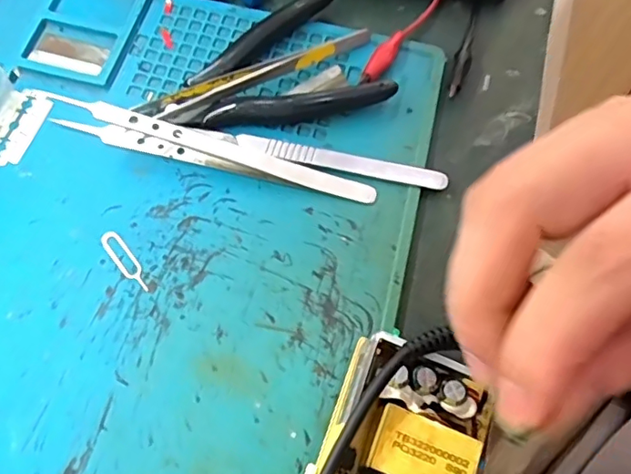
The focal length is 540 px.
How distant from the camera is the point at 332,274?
0.24 meters

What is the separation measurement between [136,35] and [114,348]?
16.4cm

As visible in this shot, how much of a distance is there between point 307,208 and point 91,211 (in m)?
0.10

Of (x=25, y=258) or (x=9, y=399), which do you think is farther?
(x=25, y=258)

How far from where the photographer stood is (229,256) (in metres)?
0.24

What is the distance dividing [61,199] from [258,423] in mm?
133

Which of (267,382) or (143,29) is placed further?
(143,29)

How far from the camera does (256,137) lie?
0.839 feet

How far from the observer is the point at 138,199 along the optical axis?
0.24 metres

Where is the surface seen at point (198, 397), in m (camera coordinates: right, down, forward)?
(-0.046, 0.063, 0.212)

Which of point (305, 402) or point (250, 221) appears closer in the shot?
point (305, 402)

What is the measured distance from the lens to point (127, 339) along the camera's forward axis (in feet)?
0.72

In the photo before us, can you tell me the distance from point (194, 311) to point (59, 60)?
0.498ft

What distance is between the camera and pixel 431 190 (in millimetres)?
252

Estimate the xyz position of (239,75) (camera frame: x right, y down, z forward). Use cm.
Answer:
(-3.7, -7.8, 26.1)

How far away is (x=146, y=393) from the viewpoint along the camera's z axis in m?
0.21

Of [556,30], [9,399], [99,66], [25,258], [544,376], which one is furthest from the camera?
[556,30]

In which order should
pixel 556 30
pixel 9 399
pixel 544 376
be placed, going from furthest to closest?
pixel 556 30
pixel 9 399
pixel 544 376

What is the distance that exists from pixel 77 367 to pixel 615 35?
41.30 inches

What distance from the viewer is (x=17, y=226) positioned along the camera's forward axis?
0.23 metres

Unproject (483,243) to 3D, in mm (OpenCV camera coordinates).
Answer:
(43, 2, 142)

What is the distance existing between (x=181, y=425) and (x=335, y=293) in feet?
0.27

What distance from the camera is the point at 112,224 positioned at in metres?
0.24
